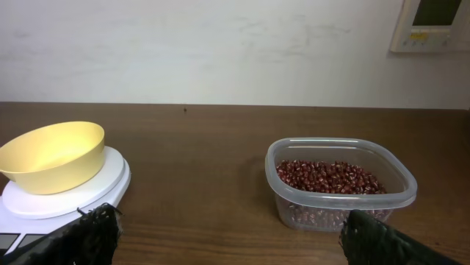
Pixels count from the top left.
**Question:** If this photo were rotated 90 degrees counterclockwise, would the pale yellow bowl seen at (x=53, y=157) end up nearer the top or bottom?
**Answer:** bottom

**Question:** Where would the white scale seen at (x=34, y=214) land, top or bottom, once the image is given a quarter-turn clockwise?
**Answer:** top

